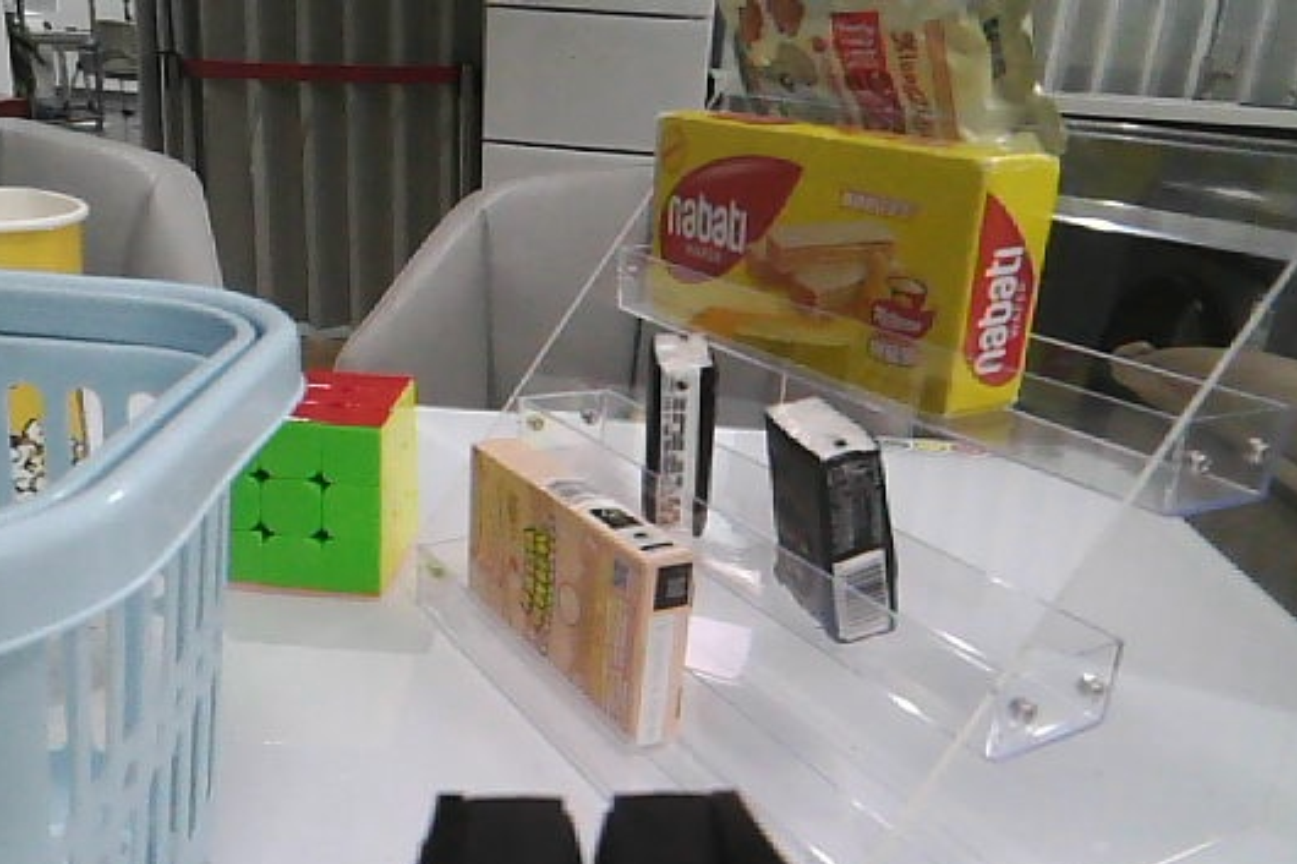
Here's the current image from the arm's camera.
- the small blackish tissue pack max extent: 0.083 meters
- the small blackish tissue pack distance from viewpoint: 0.398 meters
